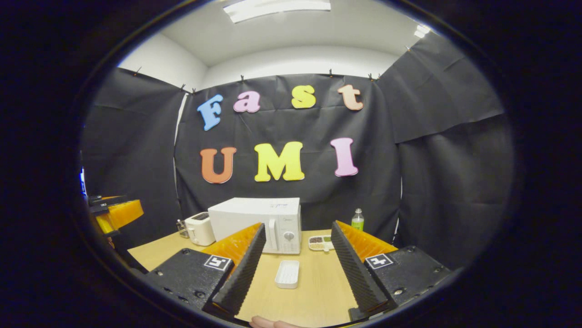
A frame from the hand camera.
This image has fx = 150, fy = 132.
Relative to the white toaster at (199, 229), how far back does pixel (328, 172) sit? (Unit: millimetres) Answer in a sentence.
How much farther pixel (328, 172) is than the white toaster at (199, 229) from the camera: 444mm.
Estimate how far from the lens the microwave oven at (283, 220) is. (Unit: millimetres) Answer in a sentence.
The distance between the lens and the microwave oven at (283, 220) is 554mm.
From the camera's point of view, is the green bottle at (358, 220) or the small white ribbed tray at (287, 274) farther away? Answer in a sentence.
Of the small white ribbed tray at (287, 274) and the green bottle at (358, 220), the one sitting further away is the green bottle.
What distance separates pixel (354, 202) from the camera? (Unit: millimetres) Tell me briefly.
Measured from the camera, pixel (354, 202) is 911mm away.
Estimate, in the real 3D scene, the distance from the small white ribbed tray at (287, 274) to the green bottle at (358, 220). (Unit: millimetres) Answer in a sentence.
The estimated distance from the green bottle at (358, 220) to the small white ribbed tray at (287, 274) is 418mm.
Along the viewing direction, how far away is pixel (328, 128)? (Unit: millimetres) Tell me briefly.
Looking through the camera, pixel (328, 128) is about 993mm away.
How far back from the lens is pixel (223, 248)? (Unit: millimetres) Tell me briefly.
The depth of pixel (223, 248) is 86mm.
camera to pixel (239, 172) distance pls
(Unit: millimetres) Tell me briefly.
Pixel (239, 172) lies at roughly 991mm from the camera.
